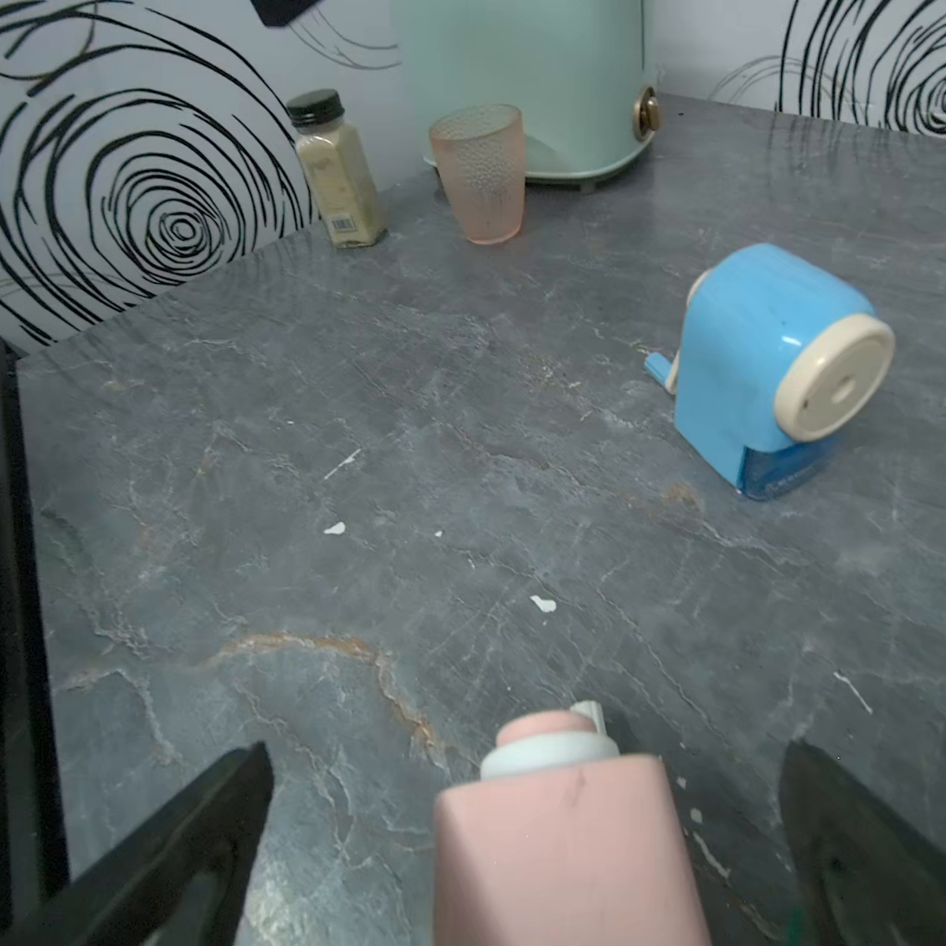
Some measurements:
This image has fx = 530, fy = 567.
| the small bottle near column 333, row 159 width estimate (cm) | 5 |
